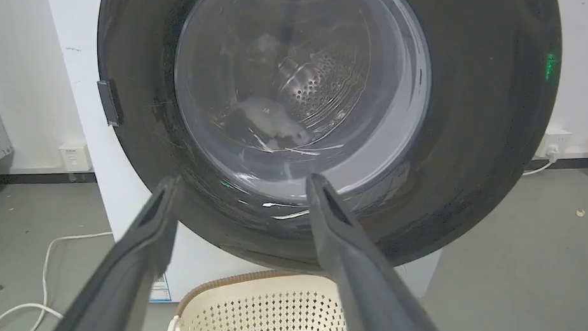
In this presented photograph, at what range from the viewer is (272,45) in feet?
1.448

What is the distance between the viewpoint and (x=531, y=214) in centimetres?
99.6

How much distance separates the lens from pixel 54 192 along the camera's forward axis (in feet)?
3.279

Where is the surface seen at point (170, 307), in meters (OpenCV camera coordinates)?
(-0.263, 0.306, 0.630)

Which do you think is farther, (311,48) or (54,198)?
(54,198)

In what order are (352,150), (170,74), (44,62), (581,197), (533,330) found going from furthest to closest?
(581,197)
(44,62)
(533,330)
(352,150)
(170,74)

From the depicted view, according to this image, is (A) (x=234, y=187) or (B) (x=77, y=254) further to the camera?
(B) (x=77, y=254)

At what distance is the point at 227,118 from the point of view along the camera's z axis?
0.478 meters

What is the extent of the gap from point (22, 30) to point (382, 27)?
1.024 m

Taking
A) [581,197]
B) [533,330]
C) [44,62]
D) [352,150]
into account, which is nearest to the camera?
[352,150]

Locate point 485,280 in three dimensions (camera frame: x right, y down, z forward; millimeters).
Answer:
(438, 266, 771)

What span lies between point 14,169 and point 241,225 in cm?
108.3

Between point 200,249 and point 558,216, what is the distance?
1039 millimetres

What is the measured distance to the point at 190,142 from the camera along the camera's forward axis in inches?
17.81

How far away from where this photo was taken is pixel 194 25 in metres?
0.395

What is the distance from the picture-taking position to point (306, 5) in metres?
0.412

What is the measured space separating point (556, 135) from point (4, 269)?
174.3 centimetres

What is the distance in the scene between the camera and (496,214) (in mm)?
992

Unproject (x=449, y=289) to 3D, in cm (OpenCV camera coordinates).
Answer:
(34.5, 27.9, 74.0)

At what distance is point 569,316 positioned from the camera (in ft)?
2.272

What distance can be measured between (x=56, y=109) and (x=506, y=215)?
1.453 m

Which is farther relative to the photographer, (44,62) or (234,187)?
(44,62)

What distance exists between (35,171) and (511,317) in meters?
1.468
